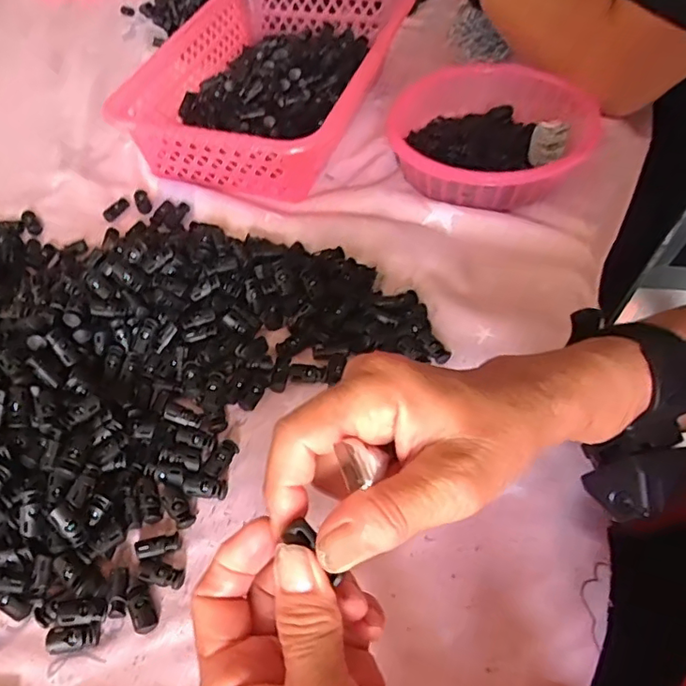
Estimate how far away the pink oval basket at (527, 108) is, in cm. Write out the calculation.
Edges: (385, 134), (601, 134)
Real size ≈ 19.7 cm
Size in the image = 601 - 385 = 216 px
Focal length ≈ 550 px
Distance = focal length · real size / size in the image = 550 · 19.7 / 216 = 50.2 cm
